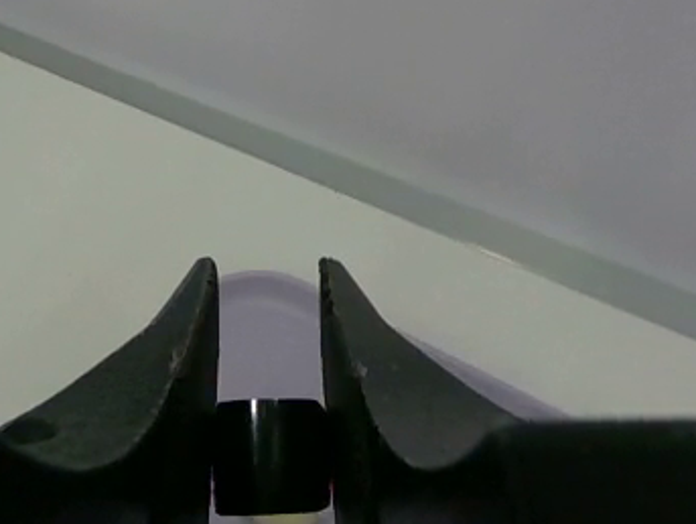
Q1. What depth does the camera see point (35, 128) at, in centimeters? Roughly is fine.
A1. About 41 centimeters from the camera.

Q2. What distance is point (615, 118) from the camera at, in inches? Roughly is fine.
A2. 12 inches.

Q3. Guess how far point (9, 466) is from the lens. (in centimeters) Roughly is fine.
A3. The depth is 4 centimeters.

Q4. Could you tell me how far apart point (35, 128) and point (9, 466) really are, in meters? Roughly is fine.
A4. Roughly 0.41 meters in a straight line.

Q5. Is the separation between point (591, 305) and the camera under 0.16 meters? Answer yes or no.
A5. No

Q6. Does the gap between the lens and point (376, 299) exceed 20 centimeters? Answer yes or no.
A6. Yes

